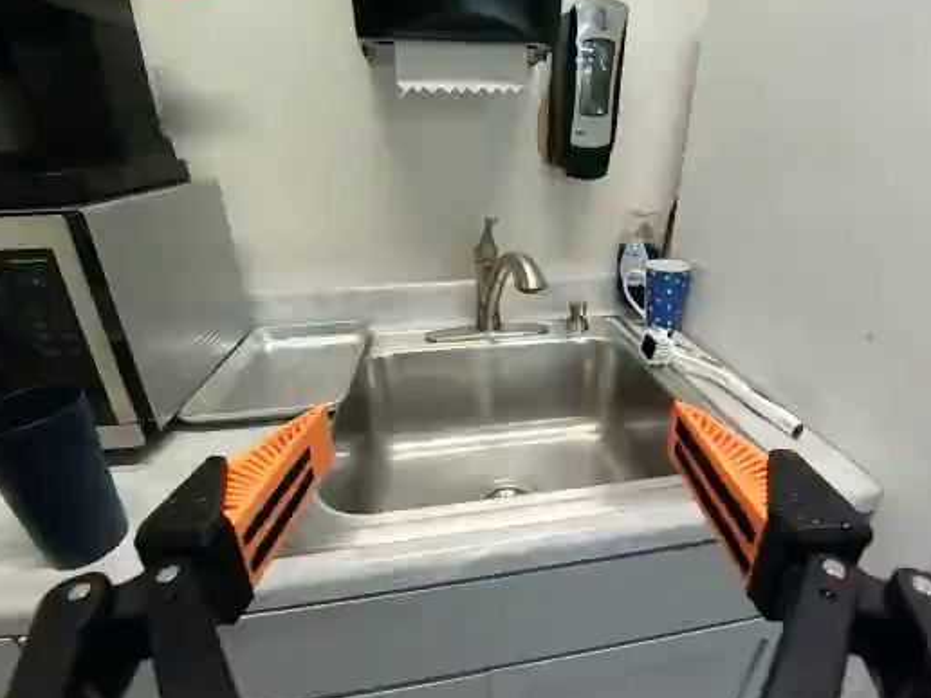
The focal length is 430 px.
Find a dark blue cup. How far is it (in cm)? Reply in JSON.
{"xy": [33, 440], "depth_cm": 36.0}
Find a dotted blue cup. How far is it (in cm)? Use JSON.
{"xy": [666, 275], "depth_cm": 85.3}
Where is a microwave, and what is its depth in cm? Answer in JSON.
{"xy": [112, 300], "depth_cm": 49.2}
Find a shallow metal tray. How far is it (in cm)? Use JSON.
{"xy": [289, 368], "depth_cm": 78.0}
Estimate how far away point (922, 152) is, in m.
0.440
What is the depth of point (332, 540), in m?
0.452
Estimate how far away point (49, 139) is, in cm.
52.9
